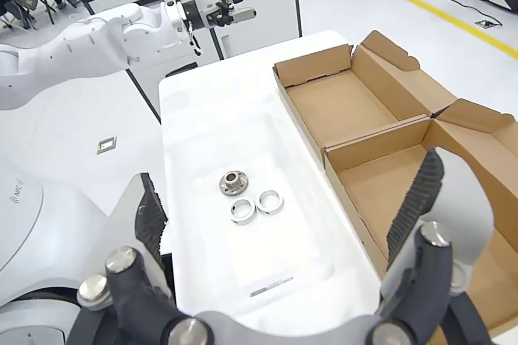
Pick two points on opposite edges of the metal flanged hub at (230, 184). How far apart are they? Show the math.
Real size: about 5.4 cm
Opposite edges: (220, 190), (246, 176)
Apparent size = sqrt((246 - 220)^2 + (190 - 176)^2) = 30 px
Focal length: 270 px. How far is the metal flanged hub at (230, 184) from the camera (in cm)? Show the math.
Depth = focal length * real size / apparent size = 270 * 5.4 / 30 = 48.6 cm
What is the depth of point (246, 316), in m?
0.378
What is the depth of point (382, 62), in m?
0.672
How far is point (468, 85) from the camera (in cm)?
165.6
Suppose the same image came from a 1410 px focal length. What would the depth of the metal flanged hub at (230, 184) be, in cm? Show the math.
Depth = focal length * real size / apparent size = 1410 * 5.4 / 30 = 253.8 cm
